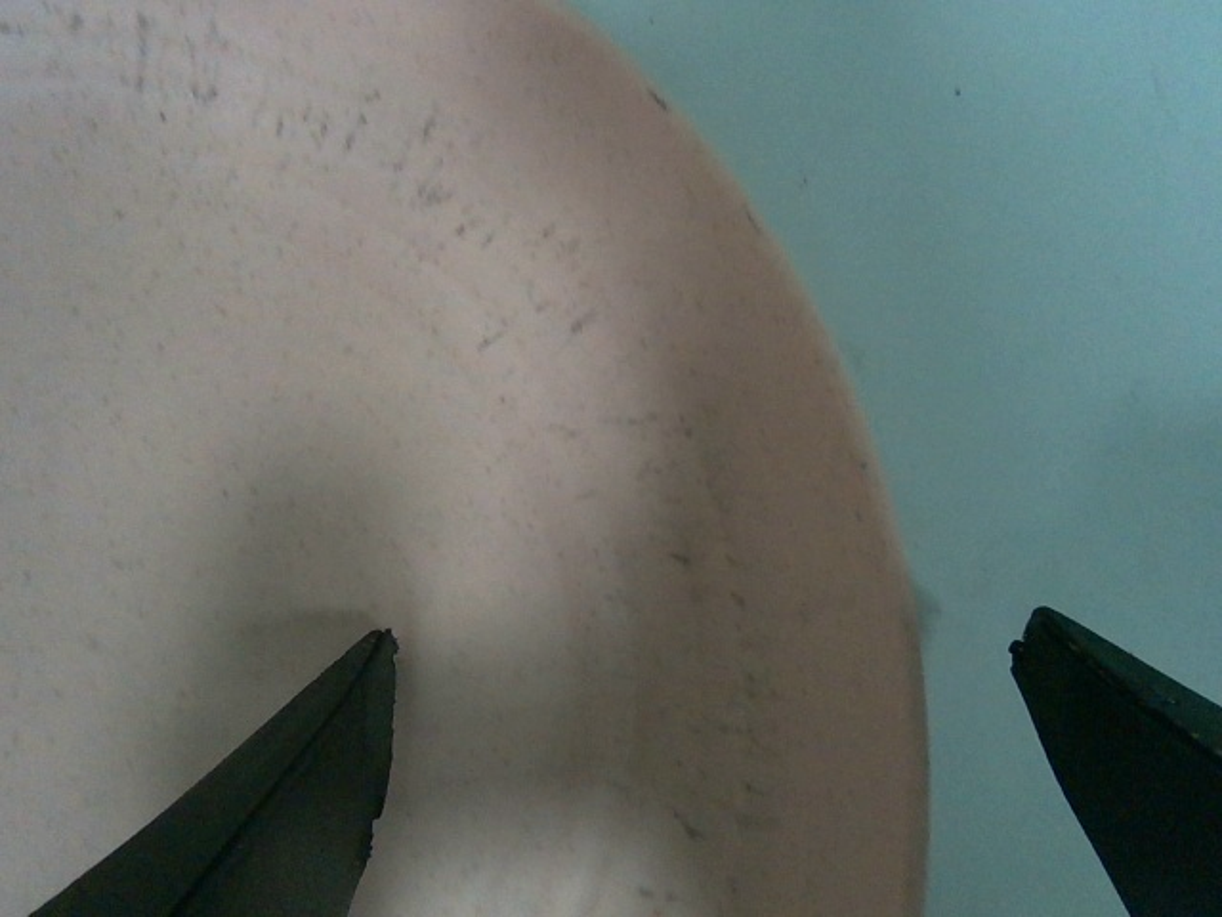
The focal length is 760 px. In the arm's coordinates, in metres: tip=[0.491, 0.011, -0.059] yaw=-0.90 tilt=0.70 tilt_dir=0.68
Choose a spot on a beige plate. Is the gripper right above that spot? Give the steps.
Beige plate: at (401, 329)
Spot straight below the gripper: (669, 637)
Offset right in the picture ≈ -0.040 m
Offset up in the picture ≈ 0.045 m
Picture right, in the arm's axes = (cos(yaw), sin(yaw)) = (cos(-0.90), sin(-0.90)) = (0.622, -0.783)
Picture up, in the arm's axes = (-sin(yaw), cos(yaw)) = (0.783, 0.622)
Move = offset right · picture right + offset up · picture up = -0.040 · (0.622, -0.783) + 0.045 · (0.783, 0.622) = (0.010, 0.059) m
New position = tip + move = (0.491, 0.011) + (0.010, 0.059) = (0.501, 0.070) m
Distance to move = √(0.010² + 0.059²) = 0.060 m
Lined up (within 0.02 m)? 0.060 ≥ 0.02, so no
